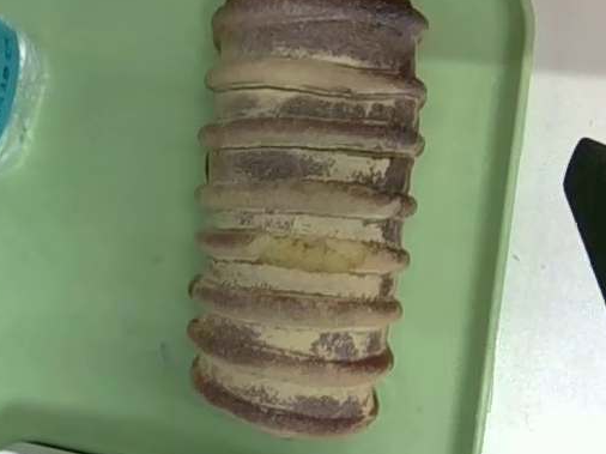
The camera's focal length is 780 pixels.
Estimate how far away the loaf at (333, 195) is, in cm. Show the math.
True size: about 6.6 cm
Edges: (204, 181), (416, 204)
Size in the image = sqrt((416 - 204)^2 + (204 - 181)^2) = 213 px
Depth = focal length * true size / size in the image = 780 * 6.6 / 213 = 24.2 cm
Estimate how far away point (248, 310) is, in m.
0.234
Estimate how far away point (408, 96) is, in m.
0.238
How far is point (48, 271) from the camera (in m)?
0.289
